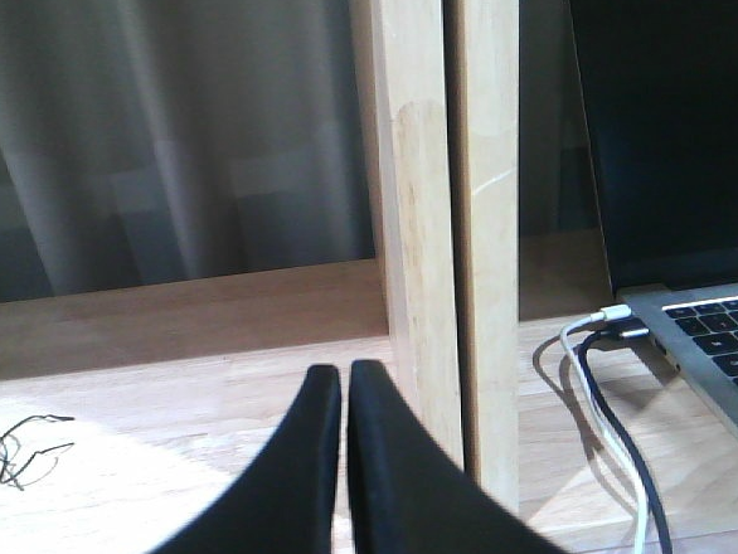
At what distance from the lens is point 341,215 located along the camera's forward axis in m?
0.609

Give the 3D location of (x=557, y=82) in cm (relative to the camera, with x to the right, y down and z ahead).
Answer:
(16.1, -16.7, 53.6)

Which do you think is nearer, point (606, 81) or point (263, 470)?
point (263, 470)

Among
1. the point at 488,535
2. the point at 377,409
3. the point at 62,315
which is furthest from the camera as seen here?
the point at 62,315

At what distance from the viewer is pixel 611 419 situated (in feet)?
1.089

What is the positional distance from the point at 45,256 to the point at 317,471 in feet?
1.978

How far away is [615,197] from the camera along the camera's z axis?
446 millimetres

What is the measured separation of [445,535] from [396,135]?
0.154 m

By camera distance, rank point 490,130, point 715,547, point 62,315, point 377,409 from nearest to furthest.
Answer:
1. point 377,409
2. point 490,130
3. point 715,547
4. point 62,315

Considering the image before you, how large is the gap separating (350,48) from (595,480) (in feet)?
1.312

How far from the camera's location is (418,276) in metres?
0.221

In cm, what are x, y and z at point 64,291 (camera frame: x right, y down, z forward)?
(-30.0, 1.4, 60.7)

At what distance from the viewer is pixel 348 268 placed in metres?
0.554

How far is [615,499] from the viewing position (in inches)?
12.09

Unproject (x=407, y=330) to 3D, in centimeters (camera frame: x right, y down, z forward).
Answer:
(1.5, 2.1, 24.5)

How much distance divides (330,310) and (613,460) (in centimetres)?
23.3

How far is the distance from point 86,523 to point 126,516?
0.068 feet

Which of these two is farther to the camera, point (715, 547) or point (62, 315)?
point (62, 315)

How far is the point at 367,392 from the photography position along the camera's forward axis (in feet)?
0.335

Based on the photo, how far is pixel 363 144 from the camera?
566 millimetres

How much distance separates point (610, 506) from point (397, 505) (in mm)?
269

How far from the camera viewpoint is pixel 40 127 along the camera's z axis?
550 millimetres

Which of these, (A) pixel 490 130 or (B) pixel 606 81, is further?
(B) pixel 606 81
